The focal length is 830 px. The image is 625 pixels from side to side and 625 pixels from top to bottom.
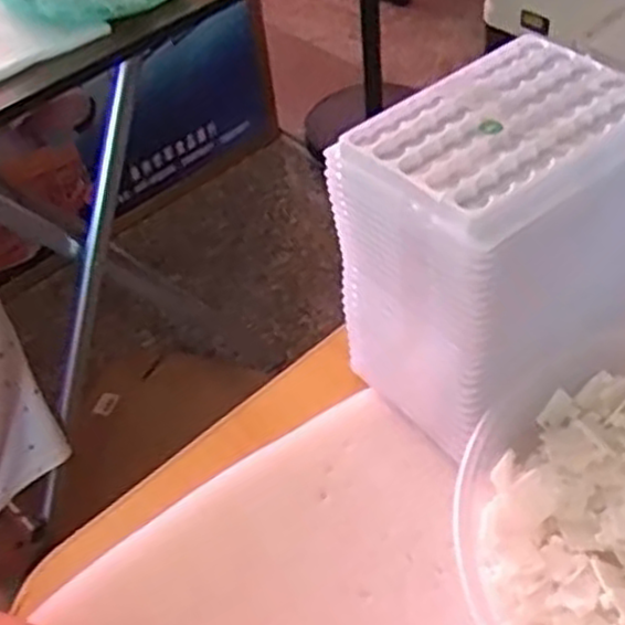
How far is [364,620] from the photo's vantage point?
35.0 centimetres

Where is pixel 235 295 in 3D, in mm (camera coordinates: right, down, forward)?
(-144, -31, 1569)

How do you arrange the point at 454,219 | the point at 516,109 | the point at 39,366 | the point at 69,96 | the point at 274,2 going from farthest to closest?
the point at 274,2
the point at 39,366
the point at 69,96
the point at 516,109
the point at 454,219

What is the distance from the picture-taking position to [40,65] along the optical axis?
29.89 inches

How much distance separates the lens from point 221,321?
148.6 centimetres

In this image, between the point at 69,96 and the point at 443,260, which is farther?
the point at 69,96

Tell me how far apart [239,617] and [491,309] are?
6.68 inches

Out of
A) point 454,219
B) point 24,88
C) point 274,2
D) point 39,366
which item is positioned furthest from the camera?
point 274,2

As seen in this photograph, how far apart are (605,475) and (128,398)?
1.099 metres

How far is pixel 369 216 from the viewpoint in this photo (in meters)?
0.373

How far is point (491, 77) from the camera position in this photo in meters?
0.381

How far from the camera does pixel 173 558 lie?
371 mm

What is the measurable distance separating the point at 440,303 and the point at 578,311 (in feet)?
0.245

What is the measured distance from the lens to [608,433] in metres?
0.392

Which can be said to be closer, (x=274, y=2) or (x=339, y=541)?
(x=339, y=541)

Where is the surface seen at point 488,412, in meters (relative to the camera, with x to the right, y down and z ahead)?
(0.080, 0.045, 0.371)

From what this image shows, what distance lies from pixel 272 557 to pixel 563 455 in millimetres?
143

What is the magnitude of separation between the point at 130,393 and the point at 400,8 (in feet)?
4.060

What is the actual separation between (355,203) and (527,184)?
83 mm

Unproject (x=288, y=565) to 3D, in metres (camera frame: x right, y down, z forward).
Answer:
(-0.011, 0.113, 0.364)

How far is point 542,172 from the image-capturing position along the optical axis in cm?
32.9

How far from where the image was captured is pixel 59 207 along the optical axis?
1409 millimetres

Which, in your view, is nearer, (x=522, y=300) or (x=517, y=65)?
(x=522, y=300)
